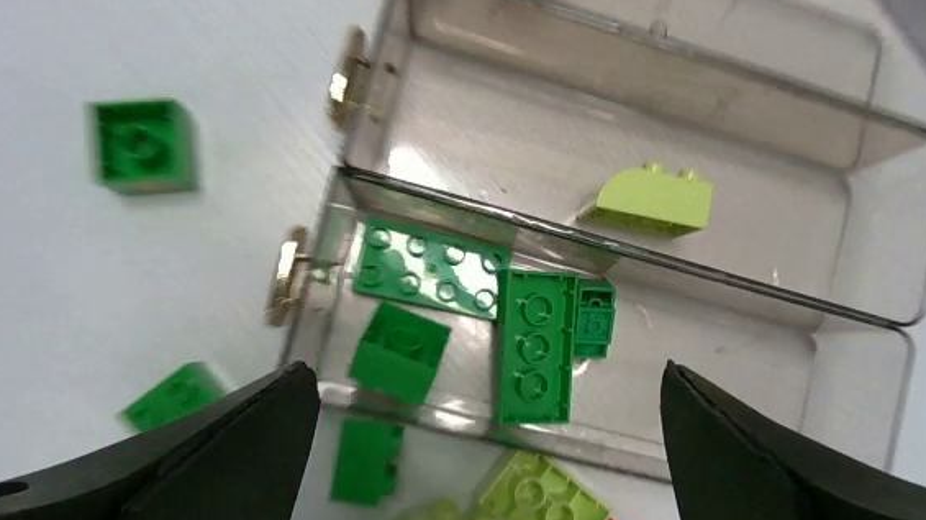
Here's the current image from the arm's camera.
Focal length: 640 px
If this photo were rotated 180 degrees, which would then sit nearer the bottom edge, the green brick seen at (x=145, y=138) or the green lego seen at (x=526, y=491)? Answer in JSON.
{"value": "the green brick"}
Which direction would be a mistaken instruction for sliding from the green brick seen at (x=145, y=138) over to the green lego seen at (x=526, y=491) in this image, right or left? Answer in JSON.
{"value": "left"}
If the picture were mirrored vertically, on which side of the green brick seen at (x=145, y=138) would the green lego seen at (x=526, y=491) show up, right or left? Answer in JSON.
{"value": "right"}
